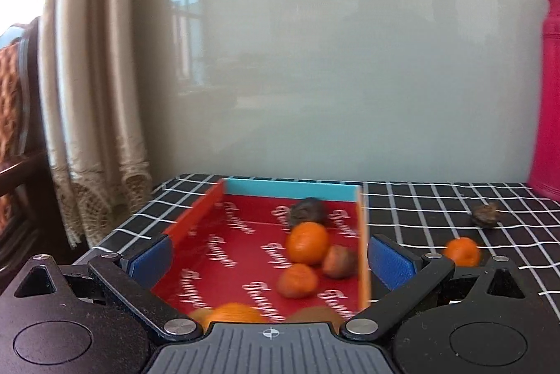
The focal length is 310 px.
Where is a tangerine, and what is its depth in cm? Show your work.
Pixel: (307, 243)
Edge pixels: (287, 239), (329, 246)
Apparent span = sqrt((329 - 287)^2 + (246 - 239)^2) = 43 px
Actual span ≈ 4.2 cm
Distance from the camera = focal length * actual span / apparent span = 310 * 4.2 / 43 = 30.3 cm
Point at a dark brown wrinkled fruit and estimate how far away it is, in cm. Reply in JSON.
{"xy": [339, 264], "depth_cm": 26.6}
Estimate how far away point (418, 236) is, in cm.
34.1
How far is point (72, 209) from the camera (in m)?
0.527
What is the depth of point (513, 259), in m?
0.261
